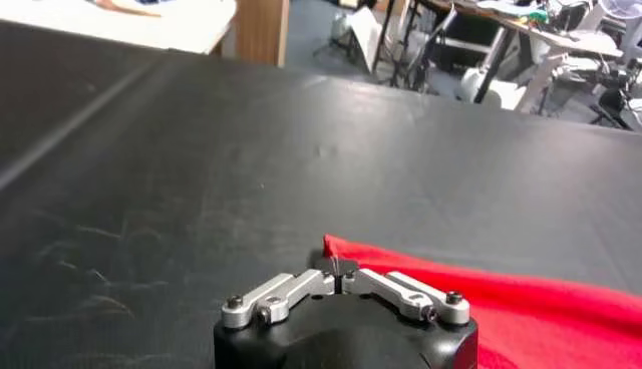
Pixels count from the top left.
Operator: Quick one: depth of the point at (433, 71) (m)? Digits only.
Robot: 3.472
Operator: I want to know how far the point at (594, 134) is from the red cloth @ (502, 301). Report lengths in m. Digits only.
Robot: 0.477
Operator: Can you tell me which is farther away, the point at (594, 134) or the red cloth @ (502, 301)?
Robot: point at (594, 134)
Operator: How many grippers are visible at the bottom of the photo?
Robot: There is one gripper.
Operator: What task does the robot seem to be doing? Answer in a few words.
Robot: Moving or folding fabric
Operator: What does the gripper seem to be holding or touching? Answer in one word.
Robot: Cloth
